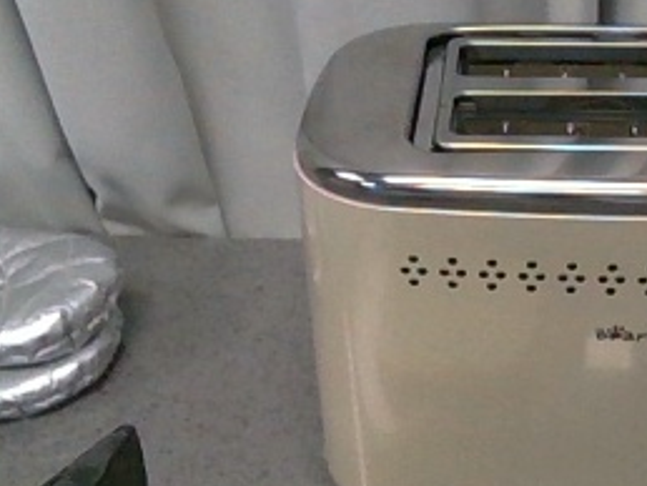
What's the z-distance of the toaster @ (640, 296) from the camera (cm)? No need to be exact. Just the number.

33

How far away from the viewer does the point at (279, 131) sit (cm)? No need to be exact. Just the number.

62

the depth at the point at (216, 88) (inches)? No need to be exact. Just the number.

24

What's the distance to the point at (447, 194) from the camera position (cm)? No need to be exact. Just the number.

32

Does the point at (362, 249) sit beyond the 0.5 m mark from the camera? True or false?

false

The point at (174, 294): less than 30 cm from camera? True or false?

false

